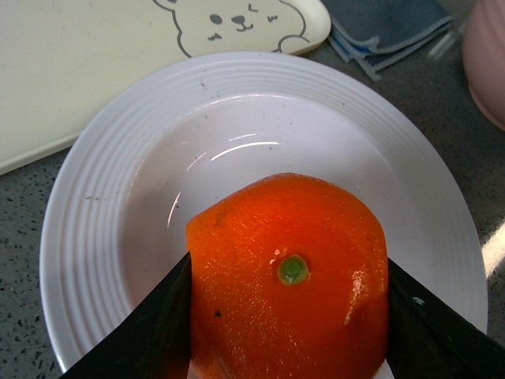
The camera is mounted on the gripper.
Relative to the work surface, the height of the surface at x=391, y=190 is 2.1 cm.
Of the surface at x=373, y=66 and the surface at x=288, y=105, the surface at x=288, y=105 is higher.
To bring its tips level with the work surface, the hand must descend 7.0 cm.
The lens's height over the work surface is 16.7 cm.
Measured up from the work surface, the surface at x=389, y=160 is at 2.7 cm.
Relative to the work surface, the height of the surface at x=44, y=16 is 0.0 cm.
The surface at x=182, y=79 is 3.3 cm above the work surface.
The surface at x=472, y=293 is 3.1 cm above the work surface.
